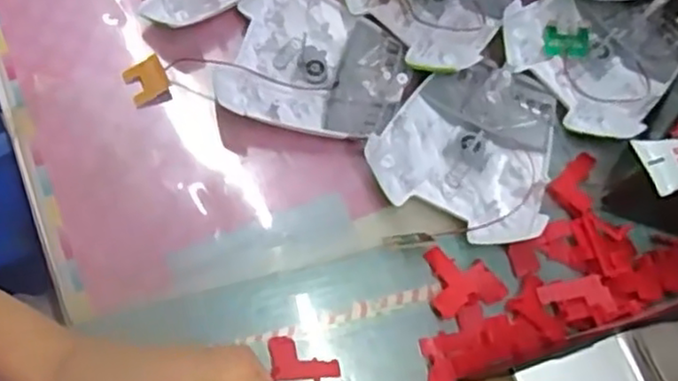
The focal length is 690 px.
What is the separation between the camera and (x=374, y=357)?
0.376 metres

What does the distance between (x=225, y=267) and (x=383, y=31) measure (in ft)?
0.562

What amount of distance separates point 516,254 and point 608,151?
92 mm

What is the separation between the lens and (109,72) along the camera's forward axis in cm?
41.4

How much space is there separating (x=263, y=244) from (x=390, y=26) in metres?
0.152

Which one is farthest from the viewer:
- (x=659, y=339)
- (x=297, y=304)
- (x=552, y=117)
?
(x=552, y=117)

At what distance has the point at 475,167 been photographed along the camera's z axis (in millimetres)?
412

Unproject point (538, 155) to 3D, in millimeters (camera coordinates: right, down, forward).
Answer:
(113, -20, 411)

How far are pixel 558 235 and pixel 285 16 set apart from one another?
0.671 ft

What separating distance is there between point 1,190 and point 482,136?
34.3 centimetres

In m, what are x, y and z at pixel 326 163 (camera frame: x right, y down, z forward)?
(-0.008, -0.016, 0.414)

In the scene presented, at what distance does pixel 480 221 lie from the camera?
39.1cm

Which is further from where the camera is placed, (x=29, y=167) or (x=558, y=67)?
(x=558, y=67)

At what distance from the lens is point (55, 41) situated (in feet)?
1.371

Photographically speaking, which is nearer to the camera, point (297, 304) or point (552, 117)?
point (297, 304)

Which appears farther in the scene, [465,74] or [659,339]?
[465,74]

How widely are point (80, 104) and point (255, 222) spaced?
0.128 meters

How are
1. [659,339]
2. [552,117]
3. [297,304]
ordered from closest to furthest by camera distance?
[659,339] < [297,304] < [552,117]

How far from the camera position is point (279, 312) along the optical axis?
1.240 ft

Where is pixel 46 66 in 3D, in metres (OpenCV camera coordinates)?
(-0.179, -0.076, 0.410)

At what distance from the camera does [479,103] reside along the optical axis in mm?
422

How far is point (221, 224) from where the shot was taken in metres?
0.393

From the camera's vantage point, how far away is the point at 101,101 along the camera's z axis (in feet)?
1.327
